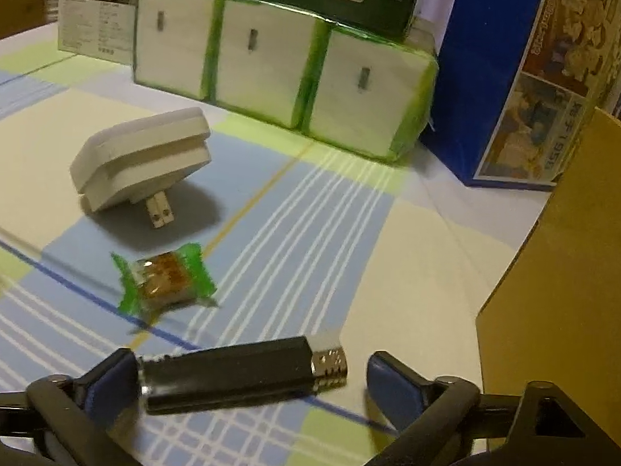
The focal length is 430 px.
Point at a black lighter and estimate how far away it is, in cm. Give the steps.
Pixel: (237, 374)
Opposite edges: (239, 345), (247, 406)
Size in pixels = sqrt((247 - 239)^2 + (406 - 345)^2) = 62 px
Physical size ≈ 2.4 cm
Distance = focal length * physical size / size in pixels = 430 * 2.4 / 62 = 16.6 cm
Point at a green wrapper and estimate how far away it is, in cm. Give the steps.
Pixel: (164, 280)
Opposite edges: (122, 288), (209, 275)
Size in pixels = sqrt((209 - 122)^2 + (288 - 275)^2) = 88 px
Physical size ≈ 3.8 cm
Distance = focal length * physical size / size in pixels = 430 * 3.8 / 88 = 18.6 cm
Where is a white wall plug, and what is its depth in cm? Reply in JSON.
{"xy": [141, 166], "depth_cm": 18.4}
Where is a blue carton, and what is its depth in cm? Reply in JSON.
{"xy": [545, 55], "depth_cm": 24.5}
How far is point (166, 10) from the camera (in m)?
0.307
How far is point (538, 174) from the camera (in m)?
0.334
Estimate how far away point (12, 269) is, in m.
0.183
